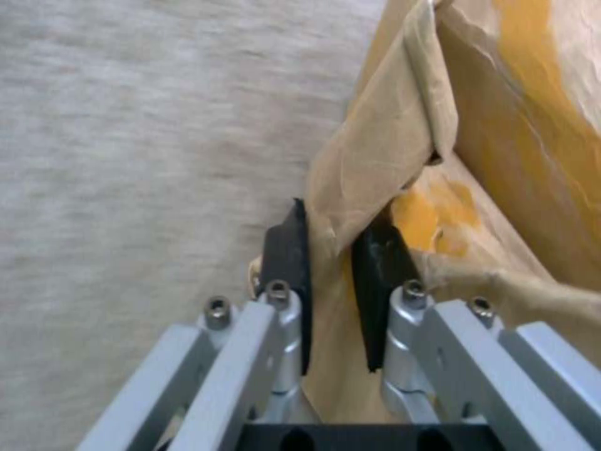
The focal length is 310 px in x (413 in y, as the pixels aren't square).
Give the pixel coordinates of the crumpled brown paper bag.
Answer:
(389, 143)

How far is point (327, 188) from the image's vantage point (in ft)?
0.372
